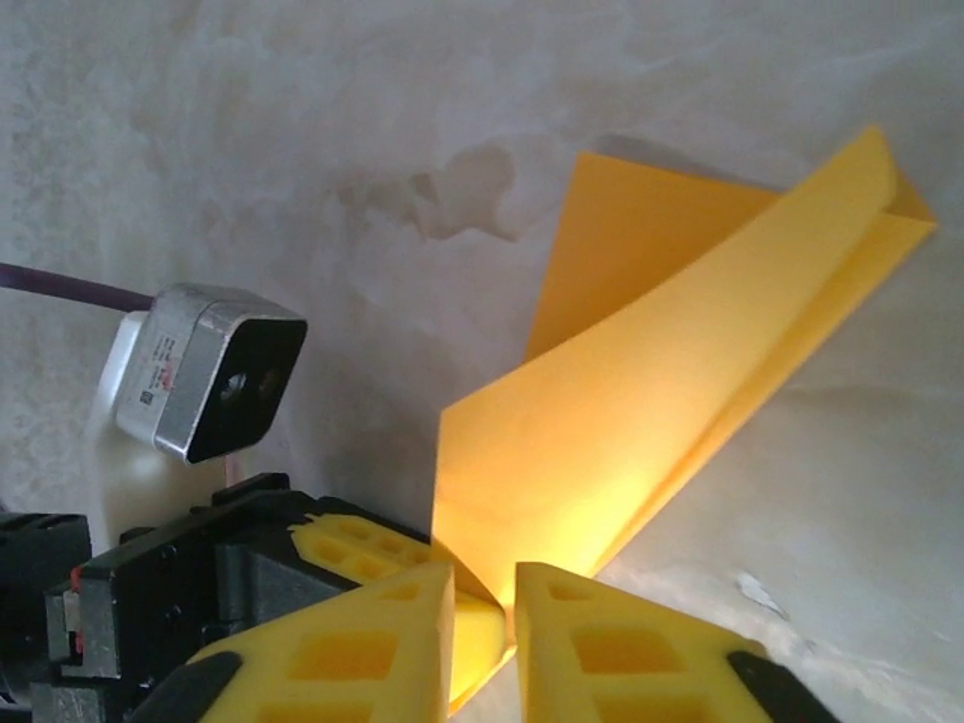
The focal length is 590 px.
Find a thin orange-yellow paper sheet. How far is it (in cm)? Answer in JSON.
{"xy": [690, 289], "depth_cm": 11.7}
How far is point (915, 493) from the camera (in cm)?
11.2
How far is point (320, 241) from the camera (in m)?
0.219
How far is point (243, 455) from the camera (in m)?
0.260
